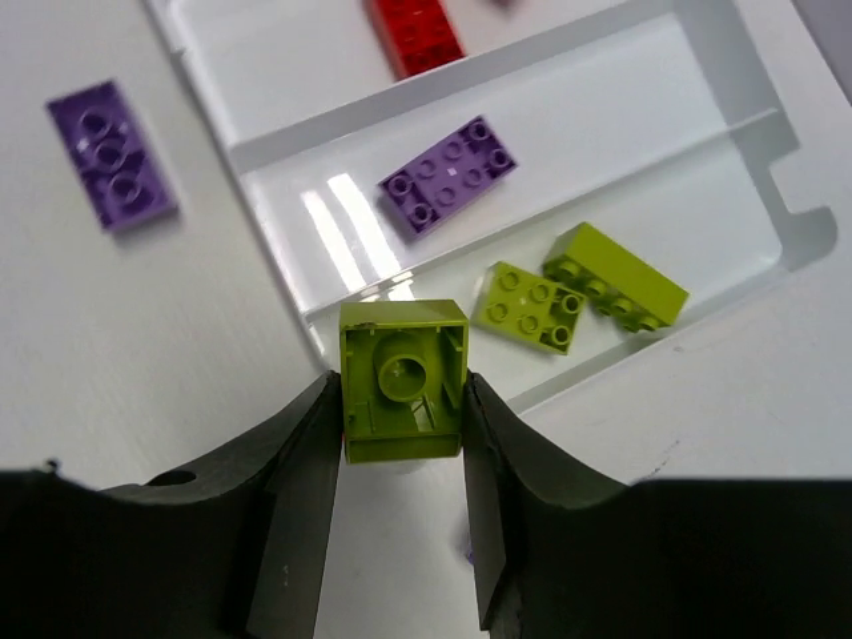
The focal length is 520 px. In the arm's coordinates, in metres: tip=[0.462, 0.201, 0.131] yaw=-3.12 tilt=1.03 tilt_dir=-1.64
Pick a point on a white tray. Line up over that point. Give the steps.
White tray: pixel (637, 113)
Spot straight below the gripper: (404, 385)
Offset right in the image ≈ 0.138 m
Offset up in the image ≈ 0.153 m
Image right, in the arm's axes = (cos(yaw), sin(yaw)) = (cos(-3.12), sin(-3.12)) = (-1.000, -0.022)
Image up, in the arm's axes = (-sin(yaw), cos(yaw)) = (0.022, -1.000)
Move = offset right * image right + offset up * image up = 0.138 * (-1.000, -0.022) + 0.153 * (0.022, -1.000) = (-0.135, -0.156) m
Target = tip + move = (0.462, 0.201) + (-0.135, -0.156) = (0.327, 0.045) m
Length of the move = sqrt((-0.135)^2 + (-0.156)^2) = 0.206 m
Lined up already (within 0.02 m)? 0.206 >= 0.02, so no
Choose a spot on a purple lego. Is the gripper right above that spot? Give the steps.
Purple lego: pixel (128, 192)
Spot straight below the gripper: (404, 385)
Offset right in the image ≈ -0.117 m
Offset up in the image ≈ 0.089 m
Image right, in the arm's axes = (cos(yaw), sin(yaw)) = (cos(-3.12), sin(-3.12)) = (-1.000, -0.022)
Image up, in the arm's axes = (-sin(yaw), cos(yaw)) = (0.022, -1.000)
Move = offset right * image right + offset up * image up = -0.117 * (-1.000, -0.022) + 0.089 * (0.022, -1.000) = (0.119, -0.086) m
Target = tip + move = (0.462, 0.201) + (0.119, -0.086) = (0.581, 0.115) m
Length of the move = sqrt(0.119^2 + (-0.086)^2) = 0.147 m
Lined up (within 0.02 m)? 0.147 >= 0.02, so no
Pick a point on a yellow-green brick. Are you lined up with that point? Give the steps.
Yellow-green brick: pixel (587, 260)
Spot straight below the gripper: (404, 385)
Offset right in the image ≈ 0.093 m
Offset up in the image ≈ 0.062 m
Image right, in the arm's axes = (cos(yaw), sin(yaw)) = (cos(-3.12), sin(-3.12)) = (-1.000, -0.022)
Image up, in the arm's axes = (-sin(yaw), cos(yaw)) = (0.022, -1.000)
Move = offset right * image right + offset up * image up = 0.093 * (-1.000, -0.022) + 0.062 * (0.022, -1.000) = (-0.092, -0.064) m
Target = tip + move = (0.462, 0.201) + (-0.092, -0.064) = (0.370, 0.137) m
Length of the move = sqrt((-0.092)^2 + (-0.064)^2) = 0.112 m
Lined up (within 0.02 m)? 0.112 >= 0.02, so no
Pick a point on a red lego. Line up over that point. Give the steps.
Red lego: pixel (416, 29)
Spot straight below the gripper: (404, 385)
Offset right in the image ≈ 0.012 m
Offset up in the image ≈ 0.173 m
Image right, in the arm's axes = (cos(yaw), sin(yaw)) = (cos(-3.12), sin(-3.12)) = (-1.000, -0.022)
Image up, in the arm's axes = (-sin(yaw), cos(yaw)) = (0.022, -1.000)
Move = offset right * image right + offset up * image up = 0.012 * (-1.000, -0.022) + 0.173 * (0.022, -1.000) = (-0.008, -0.173) m
Target = tip + move = (0.462, 0.201) + (-0.008, -0.173) = (0.454, 0.028) m
Length of the move = sqrt((-0.008)^2 + (-0.173)^2) = 0.173 m
Lined up already (within 0.02 m)? 0.173 >= 0.02, so no
